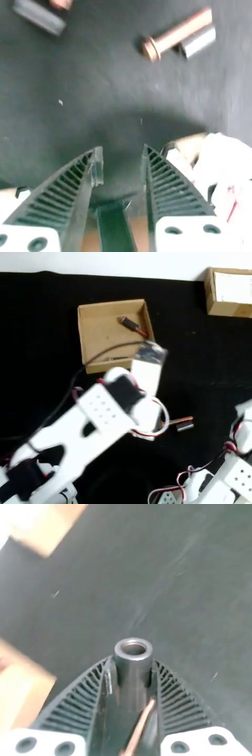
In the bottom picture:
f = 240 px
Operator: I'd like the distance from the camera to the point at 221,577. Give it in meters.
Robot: 0.263 m
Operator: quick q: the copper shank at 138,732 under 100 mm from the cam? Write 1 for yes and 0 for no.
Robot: 0
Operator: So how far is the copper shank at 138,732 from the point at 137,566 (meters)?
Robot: 0.202 m
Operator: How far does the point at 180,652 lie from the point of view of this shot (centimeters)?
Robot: 26.6 cm
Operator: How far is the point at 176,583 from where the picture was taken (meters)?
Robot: 0.284 m
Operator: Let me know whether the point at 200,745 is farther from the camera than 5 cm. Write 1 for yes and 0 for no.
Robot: 1
